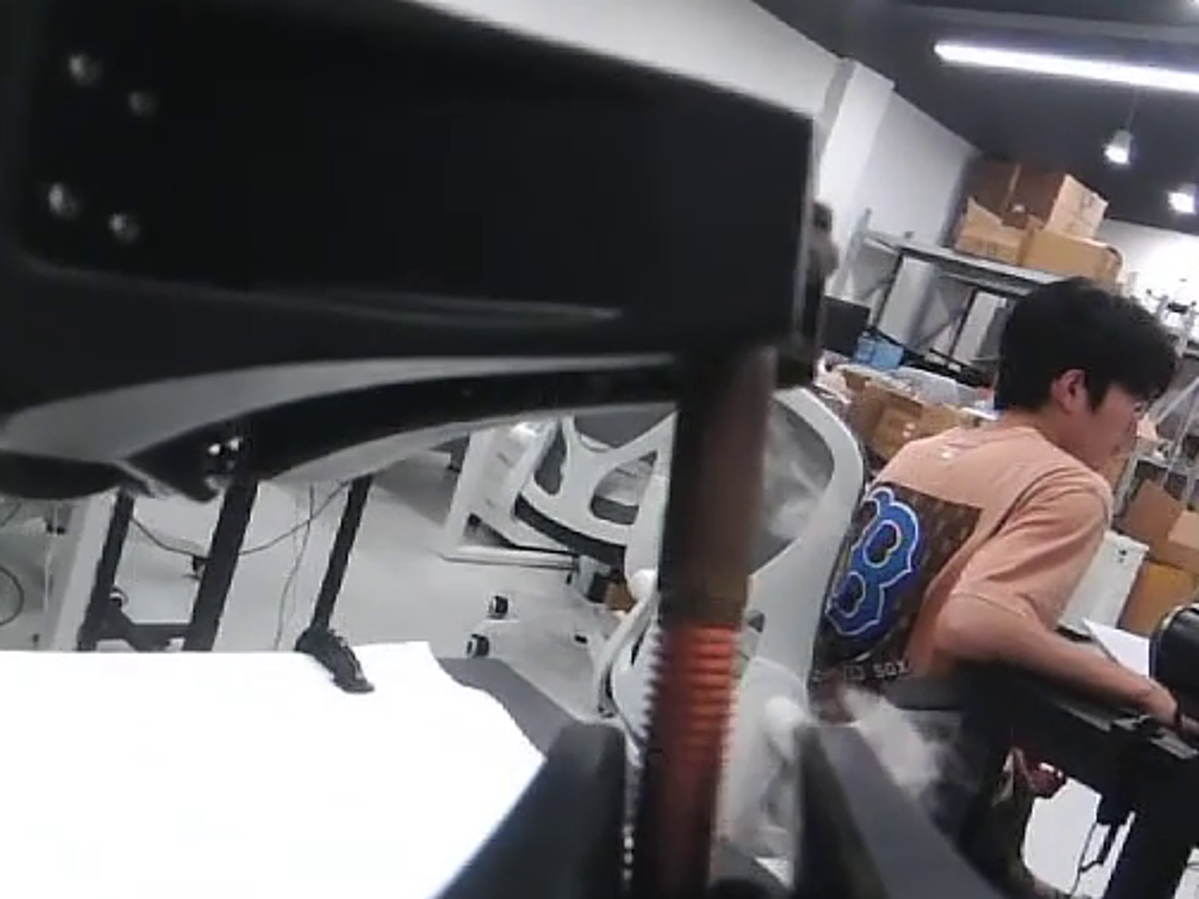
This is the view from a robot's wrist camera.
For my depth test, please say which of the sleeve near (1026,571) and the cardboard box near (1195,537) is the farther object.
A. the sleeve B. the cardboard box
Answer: B
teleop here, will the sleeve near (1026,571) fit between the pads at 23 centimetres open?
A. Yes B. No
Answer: A
